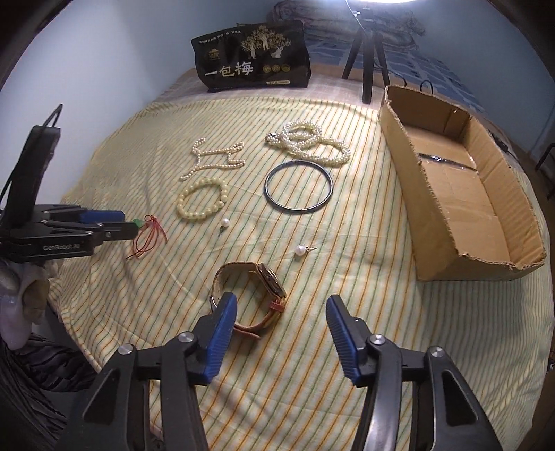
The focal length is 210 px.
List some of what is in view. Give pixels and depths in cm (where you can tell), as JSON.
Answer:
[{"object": "dark bangle", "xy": [298, 189]}, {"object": "open cardboard box", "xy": [406, 167], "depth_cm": 17.1}, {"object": "tripod", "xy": [368, 62]}, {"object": "pendant", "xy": [138, 222]}, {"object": "pearl strand", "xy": [215, 158]}, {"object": "bead bracelet", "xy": [201, 201]}]

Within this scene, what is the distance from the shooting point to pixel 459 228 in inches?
6.54

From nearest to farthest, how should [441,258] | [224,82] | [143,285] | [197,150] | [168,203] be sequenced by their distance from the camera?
[441,258], [143,285], [168,203], [197,150], [224,82]

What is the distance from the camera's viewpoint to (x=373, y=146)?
238 millimetres

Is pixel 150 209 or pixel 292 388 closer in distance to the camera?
pixel 292 388

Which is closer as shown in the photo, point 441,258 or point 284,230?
point 441,258

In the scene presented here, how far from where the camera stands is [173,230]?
0.700ft

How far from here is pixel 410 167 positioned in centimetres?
15.8

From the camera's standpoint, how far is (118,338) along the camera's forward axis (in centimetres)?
16.4

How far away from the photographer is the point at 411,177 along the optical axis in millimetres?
160

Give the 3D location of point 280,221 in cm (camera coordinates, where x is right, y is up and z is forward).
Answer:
(0.2, 1.9, 20.1)

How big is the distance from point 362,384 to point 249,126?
324mm

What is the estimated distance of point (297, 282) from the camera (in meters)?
0.175

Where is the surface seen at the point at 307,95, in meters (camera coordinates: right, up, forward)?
(0.053, 0.262, 0.319)

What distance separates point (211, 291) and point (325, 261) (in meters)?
0.104

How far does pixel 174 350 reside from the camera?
0.209 feet

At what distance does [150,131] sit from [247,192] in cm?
29.6

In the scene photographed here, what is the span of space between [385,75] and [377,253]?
1.323 ft
